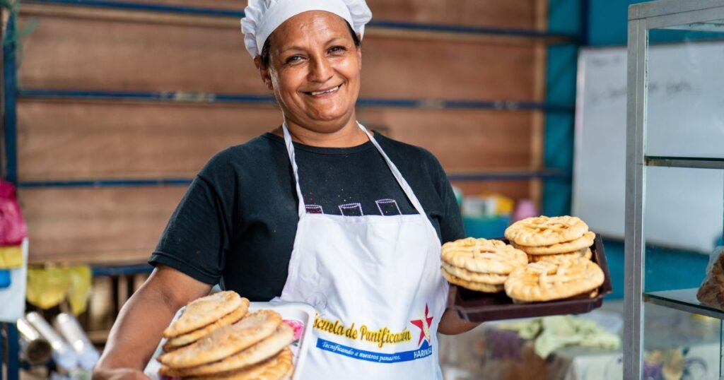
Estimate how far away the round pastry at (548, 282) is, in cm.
113.1
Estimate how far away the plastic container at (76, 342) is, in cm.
342.6
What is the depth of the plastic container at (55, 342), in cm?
334.2
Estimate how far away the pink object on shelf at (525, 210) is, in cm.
485.5
